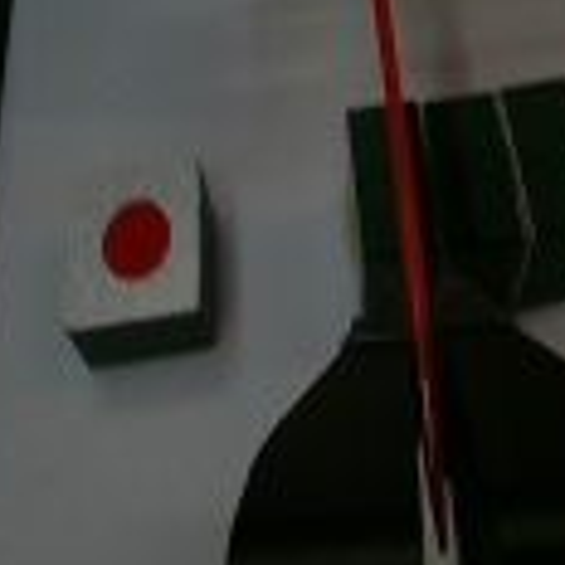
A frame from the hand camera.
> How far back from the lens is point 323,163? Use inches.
The depth is 10.1 inches.
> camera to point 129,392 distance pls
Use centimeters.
Estimated at 23.6 centimeters.
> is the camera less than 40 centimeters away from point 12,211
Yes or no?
yes
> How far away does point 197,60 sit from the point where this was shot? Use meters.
I'd estimate 0.278 meters.
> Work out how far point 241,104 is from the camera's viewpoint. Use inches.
Approximately 10.6 inches.
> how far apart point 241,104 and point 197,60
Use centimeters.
Roughly 2.3 centimeters in a straight line.
